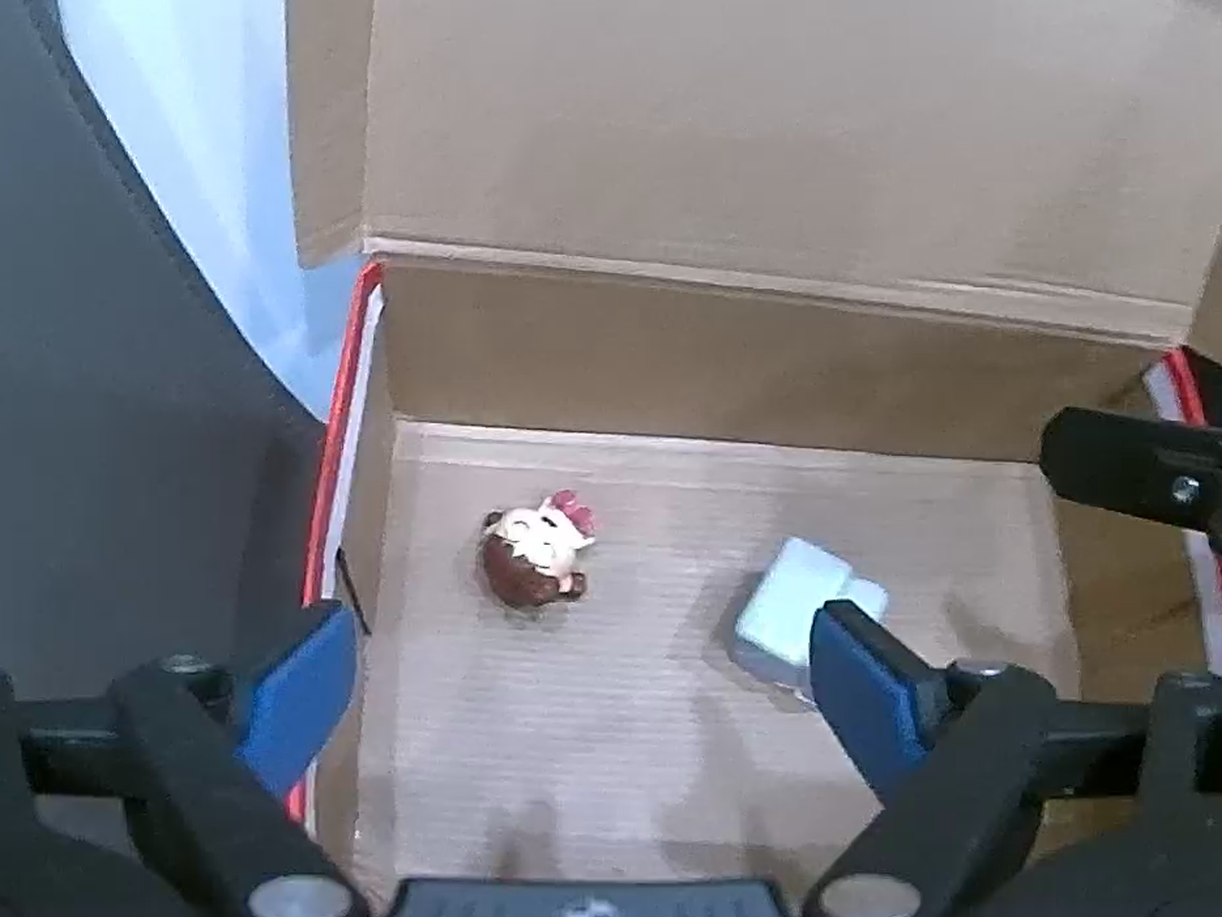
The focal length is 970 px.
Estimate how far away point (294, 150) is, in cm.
26.4
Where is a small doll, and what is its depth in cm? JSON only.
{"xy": [528, 549], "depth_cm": 34.1}
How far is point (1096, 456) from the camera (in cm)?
16.4
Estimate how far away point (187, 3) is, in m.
0.306
